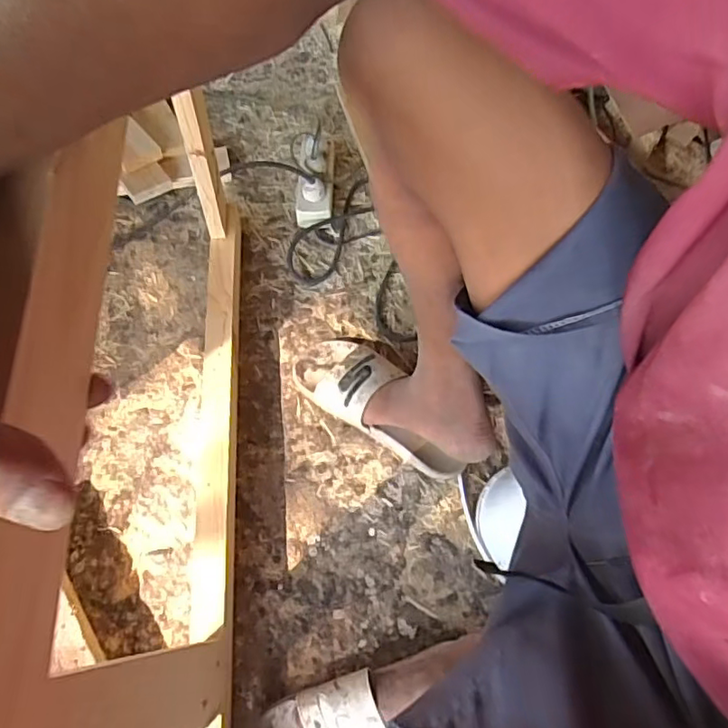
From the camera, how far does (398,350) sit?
819mm

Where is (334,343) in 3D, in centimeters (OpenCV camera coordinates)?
(-4.2, -3.0, 79.2)

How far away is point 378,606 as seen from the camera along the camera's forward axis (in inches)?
27.39

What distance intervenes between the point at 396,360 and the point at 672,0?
63.0cm

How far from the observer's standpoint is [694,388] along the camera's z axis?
294mm

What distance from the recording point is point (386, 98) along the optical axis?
0.371m

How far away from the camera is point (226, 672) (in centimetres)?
57.5

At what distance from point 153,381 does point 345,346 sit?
26.6 centimetres

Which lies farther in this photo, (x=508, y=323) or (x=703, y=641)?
(x=508, y=323)

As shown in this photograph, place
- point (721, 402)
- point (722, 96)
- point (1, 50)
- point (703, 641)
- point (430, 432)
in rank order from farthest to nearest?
1. point (430, 432)
2. point (703, 641)
3. point (721, 402)
4. point (722, 96)
5. point (1, 50)

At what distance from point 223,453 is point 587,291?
452 millimetres

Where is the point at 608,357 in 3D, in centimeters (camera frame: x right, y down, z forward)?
(17.8, -0.6, 42.6)

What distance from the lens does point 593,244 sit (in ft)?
1.290

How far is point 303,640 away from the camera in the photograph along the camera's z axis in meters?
0.672

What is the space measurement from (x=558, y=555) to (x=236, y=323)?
47.0 centimetres

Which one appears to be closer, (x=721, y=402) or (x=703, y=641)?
(x=721, y=402)

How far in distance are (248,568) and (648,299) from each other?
545 millimetres

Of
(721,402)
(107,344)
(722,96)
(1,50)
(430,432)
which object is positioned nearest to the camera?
(1,50)

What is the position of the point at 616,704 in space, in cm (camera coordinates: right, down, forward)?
(15.5, 20.8, 37.9)

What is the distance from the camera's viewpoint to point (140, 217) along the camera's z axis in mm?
866

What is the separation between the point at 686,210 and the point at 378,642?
1.916 feet

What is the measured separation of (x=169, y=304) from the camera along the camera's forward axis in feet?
2.670

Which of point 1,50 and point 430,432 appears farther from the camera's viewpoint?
point 430,432
